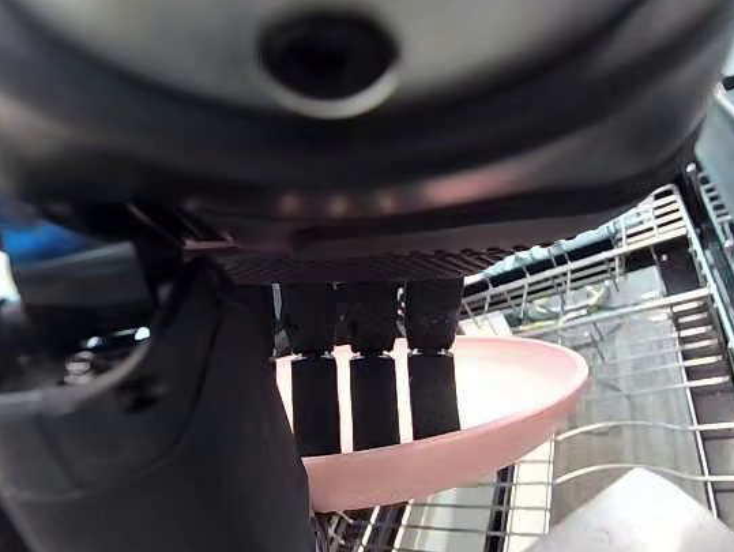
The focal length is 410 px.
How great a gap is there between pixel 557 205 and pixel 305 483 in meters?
0.068

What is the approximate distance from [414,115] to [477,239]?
0.027 metres

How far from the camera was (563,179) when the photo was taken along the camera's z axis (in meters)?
0.059

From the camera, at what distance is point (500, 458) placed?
12.0 centimetres

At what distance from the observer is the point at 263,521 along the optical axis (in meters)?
0.062

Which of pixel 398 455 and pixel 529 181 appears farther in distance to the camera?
pixel 398 455

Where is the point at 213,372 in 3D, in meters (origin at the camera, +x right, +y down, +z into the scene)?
(-0.021, 0.013, 0.054)

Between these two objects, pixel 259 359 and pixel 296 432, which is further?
pixel 296 432

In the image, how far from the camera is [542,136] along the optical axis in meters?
0.054

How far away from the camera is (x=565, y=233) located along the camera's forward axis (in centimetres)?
6.9

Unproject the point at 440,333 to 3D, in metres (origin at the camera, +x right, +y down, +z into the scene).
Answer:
(0.025, 0.020, 0.138)

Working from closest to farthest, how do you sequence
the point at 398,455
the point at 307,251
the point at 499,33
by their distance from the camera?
1. the point at 499,33
2. the point at 307,251
3. the point at 398,455

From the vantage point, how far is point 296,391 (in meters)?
0.128

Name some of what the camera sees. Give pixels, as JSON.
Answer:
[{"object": "pale cup", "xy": [620, 543]}, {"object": "wire rack", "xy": [655, 229]}]

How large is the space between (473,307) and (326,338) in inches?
19.12

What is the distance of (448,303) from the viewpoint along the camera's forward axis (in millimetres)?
130

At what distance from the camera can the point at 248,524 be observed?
0.058 metres
